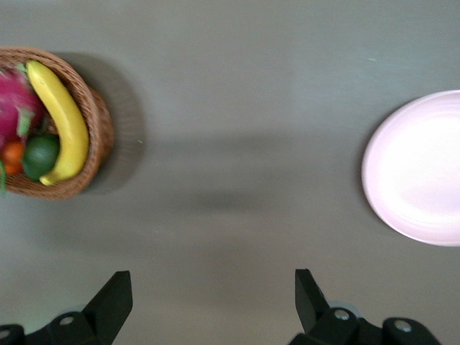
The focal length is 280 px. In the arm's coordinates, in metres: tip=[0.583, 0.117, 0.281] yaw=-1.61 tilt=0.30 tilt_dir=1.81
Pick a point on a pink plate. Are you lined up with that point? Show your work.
Pink plate: pixel (411, 163)
Where the gripper would land: (275, 177)
Gap right in the image ≈ 0.180 m
Gap up in the image ≈ 0.029 m
Image right, in the arm's axes = (cos(yaw), sin(yaw)) = (cos(-1.61), sin(-1.61)) = (-0.039, -0.999)
Image up, in the arm's axes = (-sin(yaw), cos(yaw)) = (0.999, -0.039)
Move = gap right × image right + gap up × image up = 0.180 × (-0.039, -0.999) + 0.029 × (0.999, -0.039) = (0.022, -0.181) m
Goal = tip + move = (0.583, 0.117) + (0.022, -0.181) = (0.605, -0.064) m
Distance to move = √(0.022² + (-0.181)²) = 0.182 m
Lined up (within 0.02 m)? 0.182 ≥ 0.02, so no
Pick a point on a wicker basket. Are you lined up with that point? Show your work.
Wicker basket: pixel (91, 104)
Where the gripper would land: (275, 177)
Gap right in the image ≈ -0.264 m
Gap up in the image ≈ 0.114 m
Image right, in the arm's axes = (cos(yaw), sin(yaw)) = (cos(-1.61), sin(-1.61)) = (-0.039, -0.999)
Image up, in the arm's axes = (-sin(yaw), cos(yaw)) = (0.999, -0.039)
Move = gap right × image right + gap up × image up = -0.264 × (-0.039, -0.999) + 0.114 × (0.999, -0.039) = (0.124, 0.259) m
Goal = tip + move = (0.583, 0.117) + (0.124, 0.259) = (0.707, 0.376) m
Distance to move = √(0.124² + 0.259²) = 0.287 m
Lined up (within 0.02 m)? 0.287 ≥ 0.02, so no
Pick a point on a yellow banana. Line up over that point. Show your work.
Yellow banana: pixel (52, 91)
Where the gripper would land: (275, 177)
Gap right in the image ≈ -0.341 m
Gap up in the image ≈ 0.136 m
Image right, in the arm's axes = (cos(yaw), sin(yaw)) = (cos(-1.61), sin(-1.61)) = (-0.039, -0.999)
Image up, in the arm's axes = (-sin(yaw), cos(yaw)) = (0.999, -0.039)
Move = gap right × image right + gap up × image up = -0.341 × (-0.039, -0.999) + 0.136 × (0.999, -0.039) = (0.149, 0.335) m
Goal = tip + move = (0.583, 0.117) + (0.149, 0.335) = (0.732, 0.452) m
Distance to move = √(0.149² + 0.335²) = 0.367 m
Lined up to begin with (within 0.02 m)? 0.367 ≥ 0.02, so no
